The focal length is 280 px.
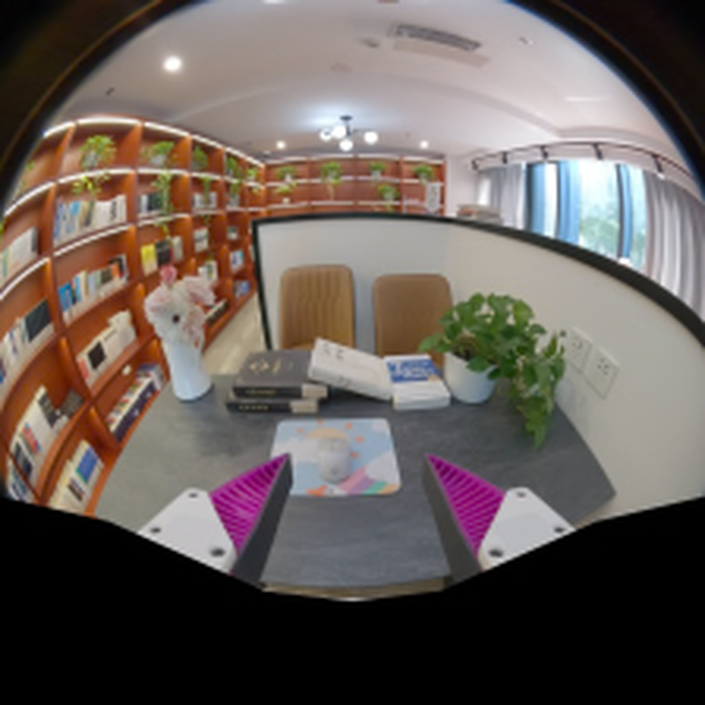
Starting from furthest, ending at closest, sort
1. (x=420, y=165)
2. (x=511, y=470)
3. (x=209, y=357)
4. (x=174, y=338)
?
(x=420, y=165) → (x=209, y=357) → (x=174, y=338) → (x=511, y=470)

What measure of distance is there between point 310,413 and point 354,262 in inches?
43.94

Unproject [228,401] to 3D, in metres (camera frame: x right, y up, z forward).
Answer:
(-0.310, -0.123, 0.628)

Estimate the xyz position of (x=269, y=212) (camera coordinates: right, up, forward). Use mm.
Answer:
(-1487, 2464, 4274)

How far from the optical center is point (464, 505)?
0.098m

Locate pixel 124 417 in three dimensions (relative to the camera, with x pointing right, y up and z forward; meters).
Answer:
(-1.535, -0.439, 1.308)

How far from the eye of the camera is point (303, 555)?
338mm

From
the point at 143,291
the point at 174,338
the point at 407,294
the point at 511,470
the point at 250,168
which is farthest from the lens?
the point at 250,168

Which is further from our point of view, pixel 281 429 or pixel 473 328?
pixel 281 429

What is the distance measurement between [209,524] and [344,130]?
116.80 inches

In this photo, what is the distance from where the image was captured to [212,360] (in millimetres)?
2395

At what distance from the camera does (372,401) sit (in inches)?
26.82

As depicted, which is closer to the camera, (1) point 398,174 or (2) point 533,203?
(2) point 533,203

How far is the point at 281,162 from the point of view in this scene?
3.783 meters

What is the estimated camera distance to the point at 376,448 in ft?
1.780

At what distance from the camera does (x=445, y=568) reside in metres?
0.305

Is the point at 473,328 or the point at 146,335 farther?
the point at 146,335

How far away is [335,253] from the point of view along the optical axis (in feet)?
4.946

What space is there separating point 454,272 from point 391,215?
1.563ft

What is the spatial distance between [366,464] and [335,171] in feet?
15.678

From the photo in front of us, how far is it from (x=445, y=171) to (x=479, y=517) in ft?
16.829

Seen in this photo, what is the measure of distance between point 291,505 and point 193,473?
8.93 inches

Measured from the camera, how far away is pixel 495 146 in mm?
2524
